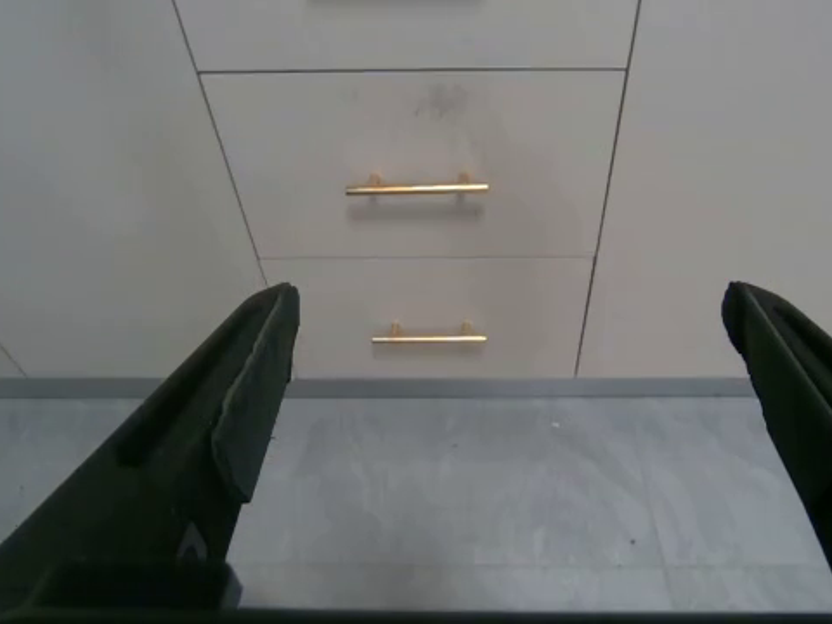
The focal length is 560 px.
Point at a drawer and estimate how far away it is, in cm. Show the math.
Location: (512, 129)
Opposite edges: (231, 165), (609, 163)
Size in pixels = √((609 - 231)² + (165 - 163)²) = 378 px
True size ≈ 41.8 cm
Depth = focal length · true size / size in pixels = 560 · 41.8 / 378 = 61.9 cm
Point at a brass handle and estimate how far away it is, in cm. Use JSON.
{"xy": [449, 338], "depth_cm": 80.7}
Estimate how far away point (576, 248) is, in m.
0.70
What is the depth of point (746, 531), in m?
0.80
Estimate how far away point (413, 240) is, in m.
0.69
